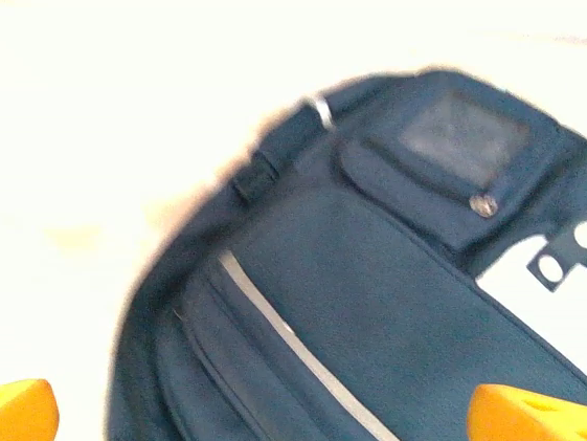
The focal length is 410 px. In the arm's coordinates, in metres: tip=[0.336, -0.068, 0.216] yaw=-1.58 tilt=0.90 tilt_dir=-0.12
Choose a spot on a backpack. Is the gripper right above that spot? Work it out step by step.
Backpack: at (370, 313)
Going straight down, the gripper lands at: (222, 428)
Gap right in the image ≈ 0.084 m
Gap up in the image ≈ 0.065 m
Image right, in the arm's axes = (cos(yaw), sin(yaw)) = (cos(-1.58), sin(-1.58)) = (-0.009, -1.000)
Image up, in the arm's axes = (-sin(yaw), cos(yaw)) = (1.000, -0.009)
Move = gap right × image right + gap up × image up = 0.084 × (-0.009, -1.000) + 0.065 × (1.000, -0.009) = (0.064, -0.085) m
Goal = tip + move = (0.336, -0.068) + (0.064, -0.085) = (0.400, -0.153) m
Length of the move = √(0.064² + (-0.085)²) = 0.106 m
Lined up (within 0.02 m)? 0.106 ≥ 0.02, so no
